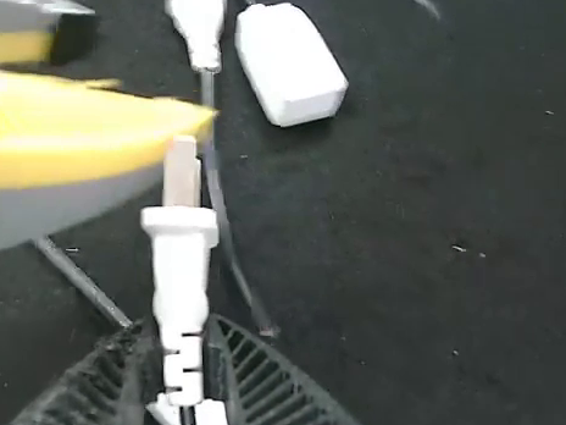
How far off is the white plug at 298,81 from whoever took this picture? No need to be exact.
0.22 m from the camera.
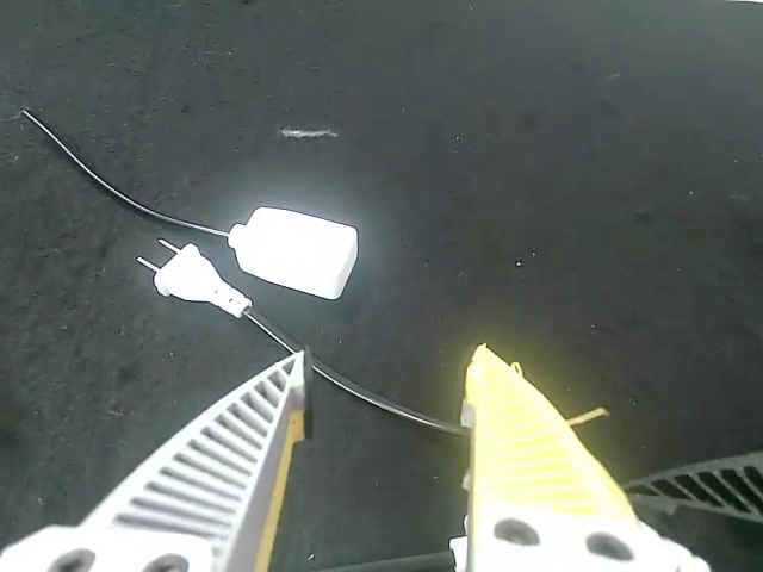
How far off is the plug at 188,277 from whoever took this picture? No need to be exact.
0.23 m from the camera.
